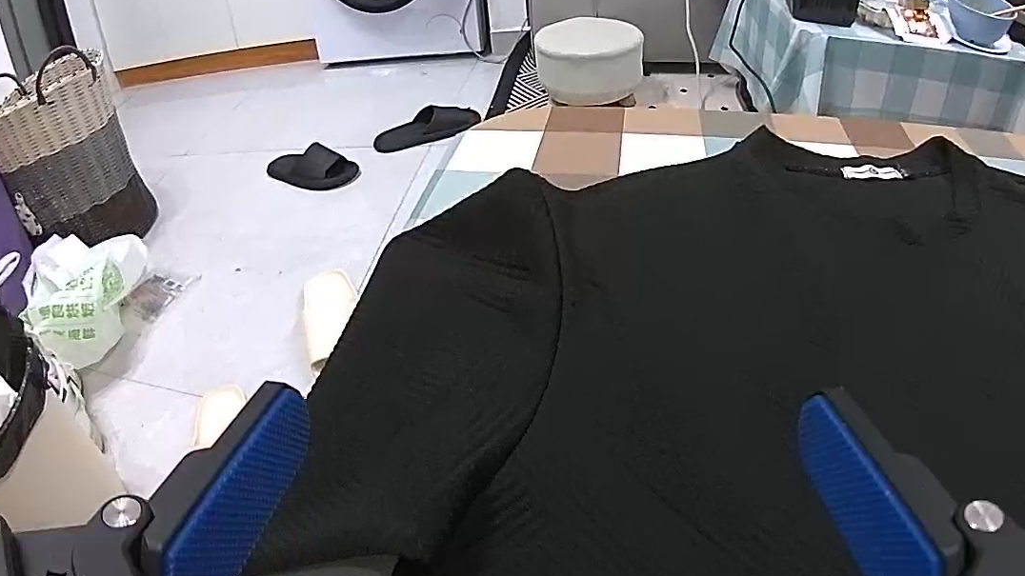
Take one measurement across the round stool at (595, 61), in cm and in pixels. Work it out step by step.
True span ≈ 31.3 cm
Endpoints: (536, 61), (642, 61)
Span in the image = 642 - 536 = 106 px
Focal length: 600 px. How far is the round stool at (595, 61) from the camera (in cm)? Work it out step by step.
Depth = focal length × true span / span in the image = 600 × 31.3 / 106 = 177.2 cm
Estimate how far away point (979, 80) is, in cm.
105.5
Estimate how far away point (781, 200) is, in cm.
48.5
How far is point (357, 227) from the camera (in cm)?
143.7
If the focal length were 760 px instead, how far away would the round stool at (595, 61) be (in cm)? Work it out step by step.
Depth = focal length × true span / span in the image = 760 × 31.3 / 106 = 224.4 cm
